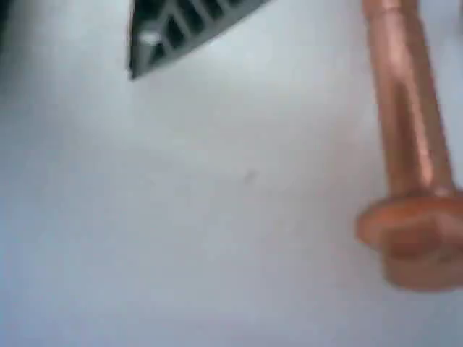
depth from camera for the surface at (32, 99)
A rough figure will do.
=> 0.13m
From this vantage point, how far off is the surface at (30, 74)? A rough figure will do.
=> 0.13m
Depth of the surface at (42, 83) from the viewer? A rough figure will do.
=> 0.13m
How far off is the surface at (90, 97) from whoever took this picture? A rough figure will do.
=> 0.13m
